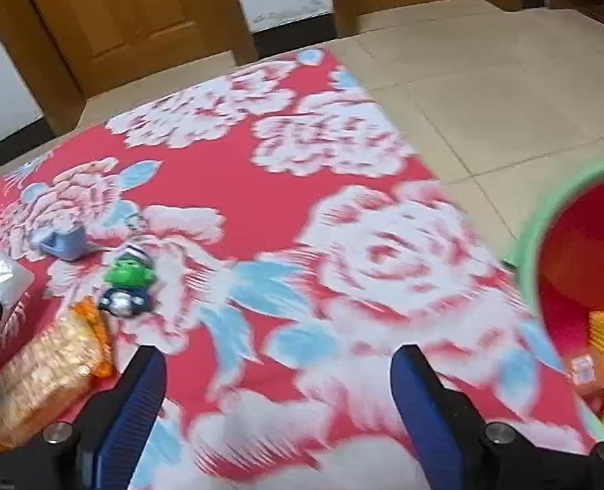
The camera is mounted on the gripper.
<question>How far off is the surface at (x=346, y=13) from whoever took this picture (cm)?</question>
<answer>Approximately 154.1 centimetres.</answer>
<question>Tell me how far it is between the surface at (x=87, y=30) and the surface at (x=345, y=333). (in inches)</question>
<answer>Around 77.7 inches.</answer>
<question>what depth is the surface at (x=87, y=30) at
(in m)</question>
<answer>I'd say 1.529 metres.</answer>
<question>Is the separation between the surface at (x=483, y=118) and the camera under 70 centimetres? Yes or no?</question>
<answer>no</answer>
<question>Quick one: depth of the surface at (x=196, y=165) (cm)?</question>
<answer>28.9 centimetres.</answer>
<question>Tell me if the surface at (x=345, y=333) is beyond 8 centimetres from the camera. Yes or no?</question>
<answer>yes</answer>
